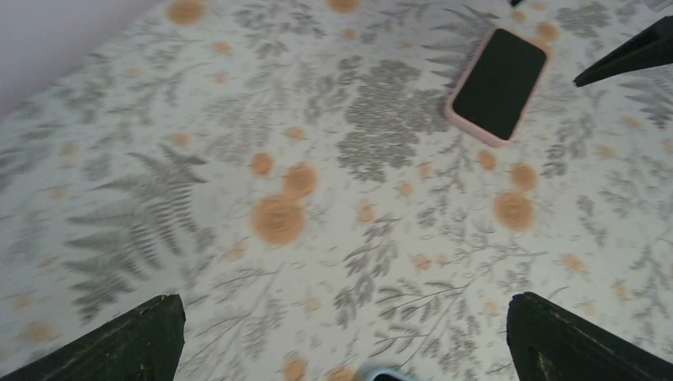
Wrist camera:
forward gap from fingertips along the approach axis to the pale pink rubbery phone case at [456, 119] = 276 millimetres
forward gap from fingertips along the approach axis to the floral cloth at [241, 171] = 219 millimetres
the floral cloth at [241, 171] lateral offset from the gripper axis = 93 millimetres to the left
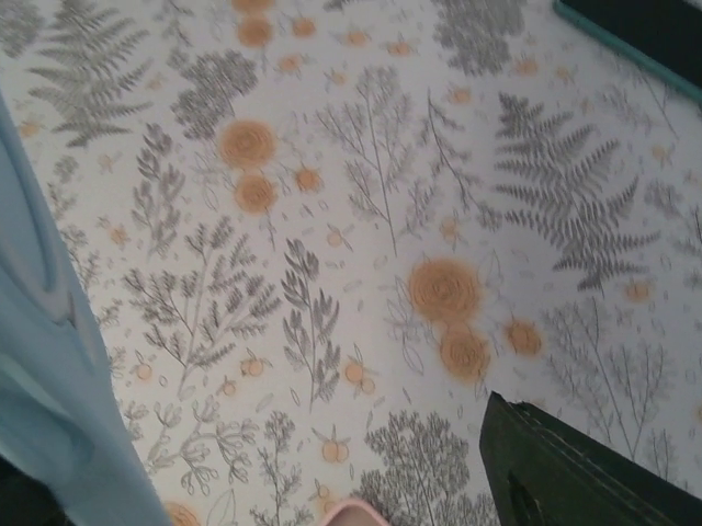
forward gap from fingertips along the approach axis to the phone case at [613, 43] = 330 millimetres
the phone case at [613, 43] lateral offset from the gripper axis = 233 millimetres to the right
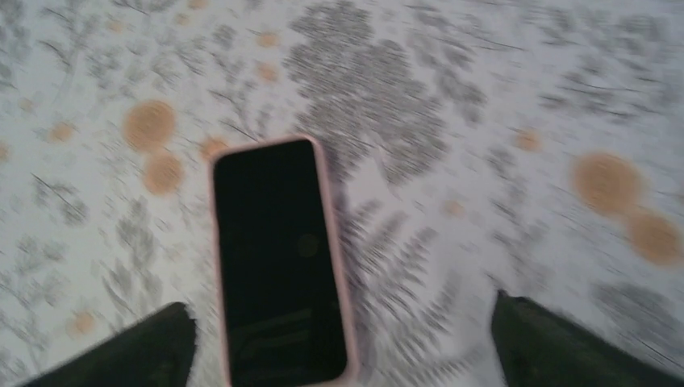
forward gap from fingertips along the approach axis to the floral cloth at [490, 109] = 163 millimetres
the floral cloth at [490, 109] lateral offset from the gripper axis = 91 millimetres to the right
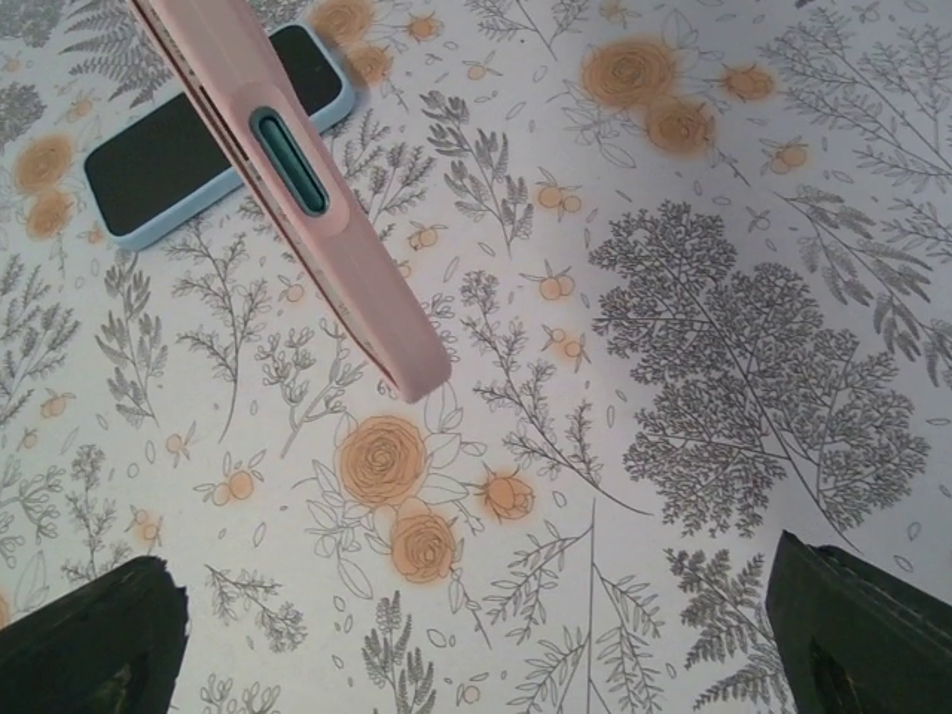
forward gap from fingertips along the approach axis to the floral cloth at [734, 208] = 210 millimetres
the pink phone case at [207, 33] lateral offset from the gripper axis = 44 millimetres to the left
